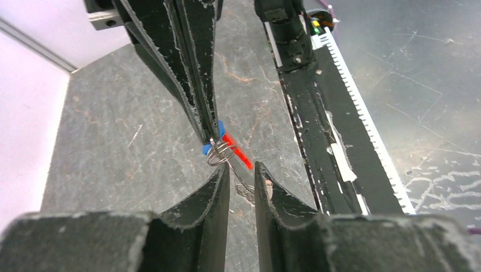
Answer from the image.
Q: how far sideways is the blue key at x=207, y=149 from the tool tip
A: left 0.02m
